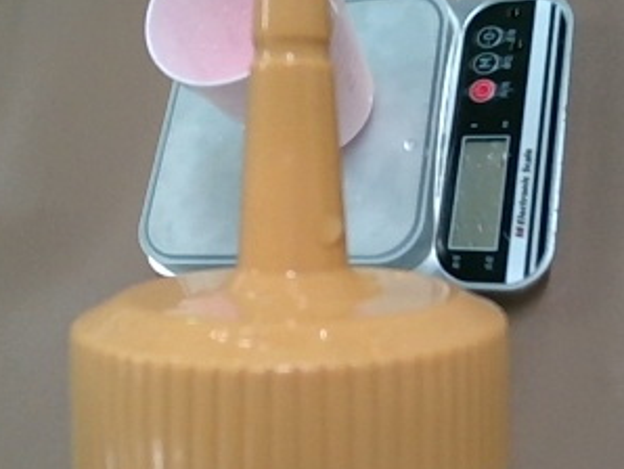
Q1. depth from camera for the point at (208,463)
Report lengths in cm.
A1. The point at (208,463) sits about 8.3 cm away.

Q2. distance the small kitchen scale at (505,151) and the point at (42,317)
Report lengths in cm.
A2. Just about 26.8 cm.

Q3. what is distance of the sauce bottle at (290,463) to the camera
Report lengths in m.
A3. Approximately 0.082 m.

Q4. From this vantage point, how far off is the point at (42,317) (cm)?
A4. 45.7 cm from the camera.

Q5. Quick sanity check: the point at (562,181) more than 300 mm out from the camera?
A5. yes

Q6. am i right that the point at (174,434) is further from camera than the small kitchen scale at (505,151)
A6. no

